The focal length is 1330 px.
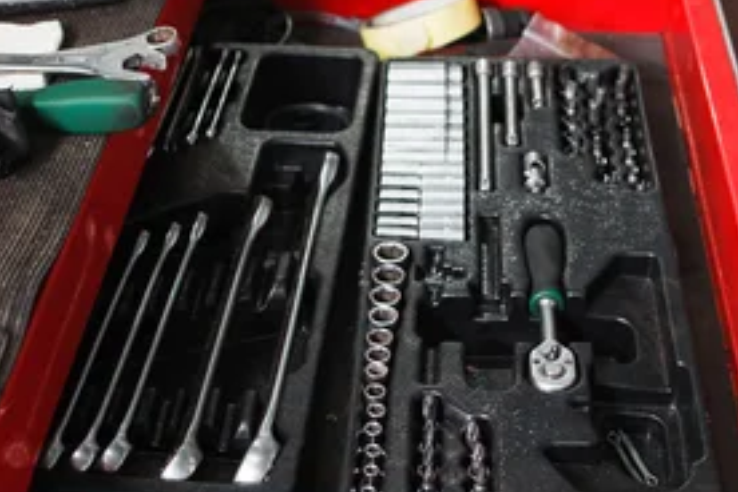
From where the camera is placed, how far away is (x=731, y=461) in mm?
1014

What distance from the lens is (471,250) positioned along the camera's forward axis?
1185 millimetres

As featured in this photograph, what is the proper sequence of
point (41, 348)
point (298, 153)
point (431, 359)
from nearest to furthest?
point (41, 348) → point (431, 359) → point (298, 153)

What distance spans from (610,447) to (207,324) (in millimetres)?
358

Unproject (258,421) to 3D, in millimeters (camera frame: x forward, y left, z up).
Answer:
(1033, 86, -136)

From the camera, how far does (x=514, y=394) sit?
3.44ft

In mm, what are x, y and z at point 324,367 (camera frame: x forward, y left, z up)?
(1080, 36, -99)

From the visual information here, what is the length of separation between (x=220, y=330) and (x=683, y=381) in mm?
380

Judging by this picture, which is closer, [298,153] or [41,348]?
[41,348]

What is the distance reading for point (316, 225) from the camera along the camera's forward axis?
120 centimetres

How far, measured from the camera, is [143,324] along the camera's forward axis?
3.69 feet

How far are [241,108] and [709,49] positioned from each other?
1.53 ft

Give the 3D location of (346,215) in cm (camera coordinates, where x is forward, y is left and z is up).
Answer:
(121, 2, 3)

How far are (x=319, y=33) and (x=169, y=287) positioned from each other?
0.52 meters

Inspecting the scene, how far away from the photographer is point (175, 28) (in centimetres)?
130

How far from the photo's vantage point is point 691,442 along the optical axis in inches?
40.3

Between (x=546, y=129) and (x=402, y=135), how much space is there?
0.50ft

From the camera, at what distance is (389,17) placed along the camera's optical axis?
1542 millimetres

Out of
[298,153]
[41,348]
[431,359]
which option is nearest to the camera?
[41,348]

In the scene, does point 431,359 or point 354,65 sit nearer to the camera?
point 431,359

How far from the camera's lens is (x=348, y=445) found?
1.00 meters

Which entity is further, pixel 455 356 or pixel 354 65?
pixel 354 65

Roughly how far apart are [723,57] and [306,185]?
42 cm
